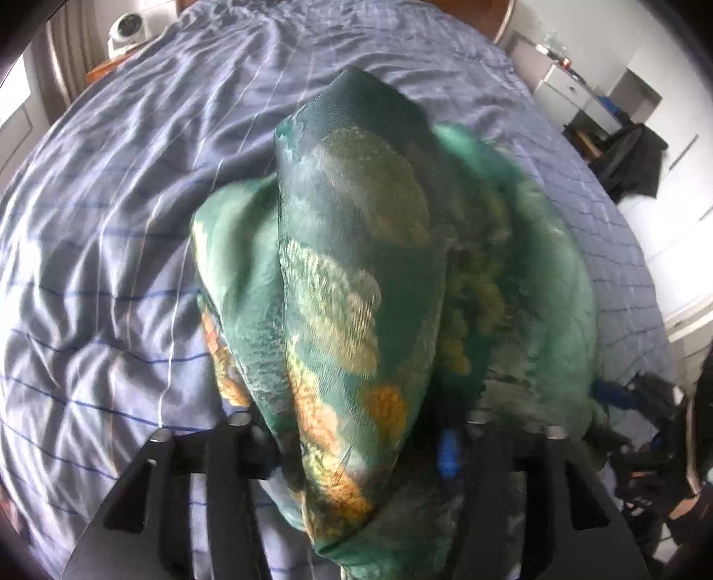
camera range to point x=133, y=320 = 15.7cm
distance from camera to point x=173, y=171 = 21.2cm
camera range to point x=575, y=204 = 39.0cm
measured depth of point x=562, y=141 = 58.5cm
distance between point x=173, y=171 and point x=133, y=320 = 15.6cm
